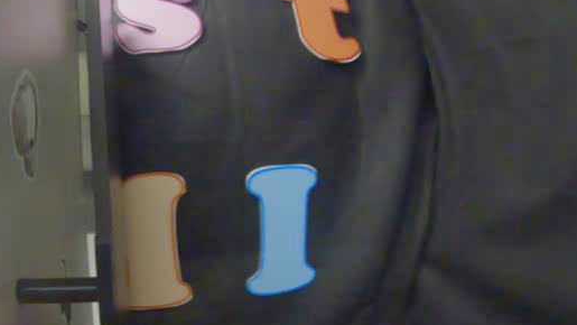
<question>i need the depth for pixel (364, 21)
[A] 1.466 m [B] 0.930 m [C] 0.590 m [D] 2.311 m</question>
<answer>[B]</answer>
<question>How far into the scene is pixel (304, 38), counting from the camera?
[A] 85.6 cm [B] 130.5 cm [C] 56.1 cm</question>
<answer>[A]</answer>
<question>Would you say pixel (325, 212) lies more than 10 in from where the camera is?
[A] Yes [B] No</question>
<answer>[A]</answer>
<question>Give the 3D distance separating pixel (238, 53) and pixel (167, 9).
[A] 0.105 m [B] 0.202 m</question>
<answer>[B]</answer>
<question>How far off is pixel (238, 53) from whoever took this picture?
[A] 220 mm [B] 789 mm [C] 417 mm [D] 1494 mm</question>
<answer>[B]</answer>
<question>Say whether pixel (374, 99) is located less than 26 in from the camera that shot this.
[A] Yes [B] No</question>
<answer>[B]</answer>
